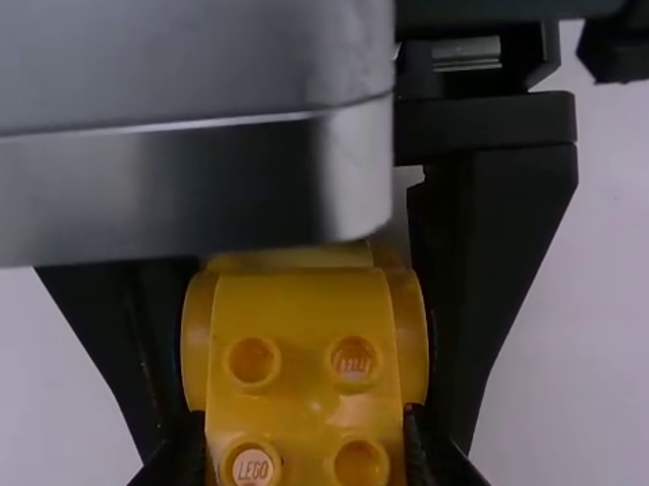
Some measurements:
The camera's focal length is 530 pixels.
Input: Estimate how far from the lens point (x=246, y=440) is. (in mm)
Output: It's 80 mm away.
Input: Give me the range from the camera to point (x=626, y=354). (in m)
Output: Roughly 0.143 m.
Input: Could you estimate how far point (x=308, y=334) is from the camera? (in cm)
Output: It's 9.1 cm away.
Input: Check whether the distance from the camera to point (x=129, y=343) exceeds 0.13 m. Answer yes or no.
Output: No.
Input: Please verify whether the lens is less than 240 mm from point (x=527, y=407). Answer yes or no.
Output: Yes.
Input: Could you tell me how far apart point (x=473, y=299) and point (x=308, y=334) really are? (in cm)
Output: I'd say 3.1 cm.
